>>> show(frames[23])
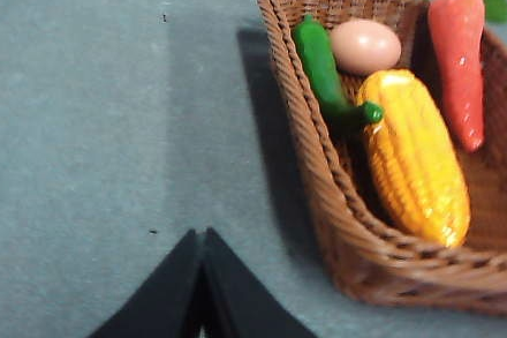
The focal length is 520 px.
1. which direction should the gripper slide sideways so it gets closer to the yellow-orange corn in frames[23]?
right
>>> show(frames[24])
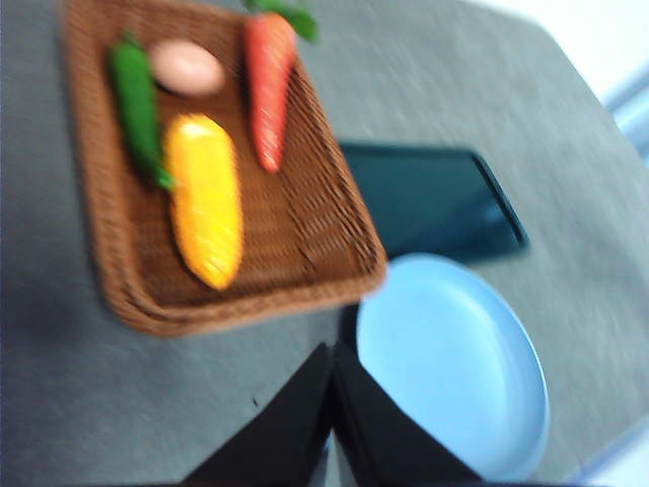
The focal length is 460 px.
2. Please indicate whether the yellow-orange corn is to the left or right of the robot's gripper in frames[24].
left
